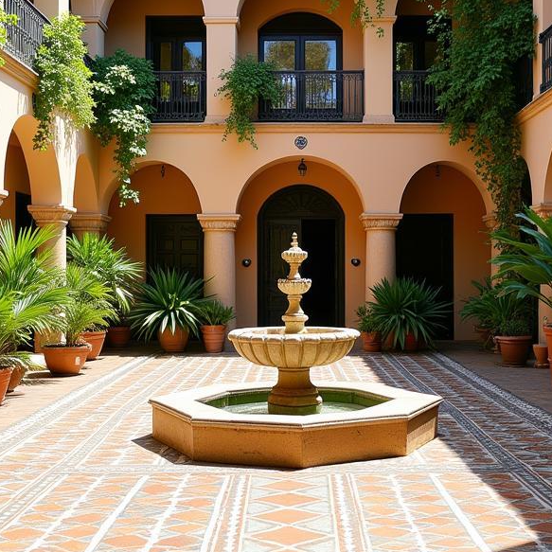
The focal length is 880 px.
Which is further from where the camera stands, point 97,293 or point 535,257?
point 97,293

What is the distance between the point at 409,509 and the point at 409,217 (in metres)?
13.5

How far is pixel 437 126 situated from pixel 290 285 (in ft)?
29.3

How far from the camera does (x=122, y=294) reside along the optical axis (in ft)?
47.9

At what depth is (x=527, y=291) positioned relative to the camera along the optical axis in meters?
11.2

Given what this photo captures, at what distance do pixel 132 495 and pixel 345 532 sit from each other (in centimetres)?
169

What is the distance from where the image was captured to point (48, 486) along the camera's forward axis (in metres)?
6.57

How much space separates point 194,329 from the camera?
53.4 feet

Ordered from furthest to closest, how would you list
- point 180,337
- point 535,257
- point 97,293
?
point 180,337 > point 97,293 > point 535,257

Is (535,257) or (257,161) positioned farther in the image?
(257,161)

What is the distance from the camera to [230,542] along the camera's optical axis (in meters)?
5.22

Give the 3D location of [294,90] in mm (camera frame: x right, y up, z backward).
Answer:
(373, 3670, -17223)

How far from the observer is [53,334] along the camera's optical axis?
13.2m

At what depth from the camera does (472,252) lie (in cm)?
1868

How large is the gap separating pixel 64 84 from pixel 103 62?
8.82ft

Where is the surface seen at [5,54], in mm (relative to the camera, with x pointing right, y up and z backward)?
(-3611, 2954, -11660)

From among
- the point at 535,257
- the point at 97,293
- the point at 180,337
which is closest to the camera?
the point at 535,257

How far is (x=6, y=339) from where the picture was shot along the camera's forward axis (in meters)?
10.4

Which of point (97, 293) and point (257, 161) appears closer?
point (97, 293)

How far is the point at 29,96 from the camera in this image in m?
13.3

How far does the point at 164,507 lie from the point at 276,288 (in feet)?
43.0

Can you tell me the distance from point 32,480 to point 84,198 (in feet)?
34.3

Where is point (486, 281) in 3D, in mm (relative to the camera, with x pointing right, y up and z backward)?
(4135, -108, -17305)
